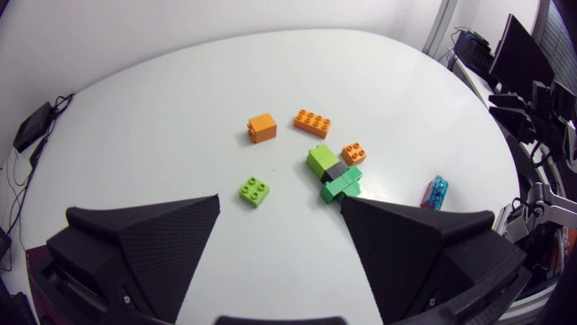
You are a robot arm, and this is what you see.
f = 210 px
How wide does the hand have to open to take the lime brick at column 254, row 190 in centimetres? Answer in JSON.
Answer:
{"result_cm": 3.3}
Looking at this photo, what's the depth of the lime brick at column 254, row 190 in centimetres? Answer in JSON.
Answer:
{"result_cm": 27.4}
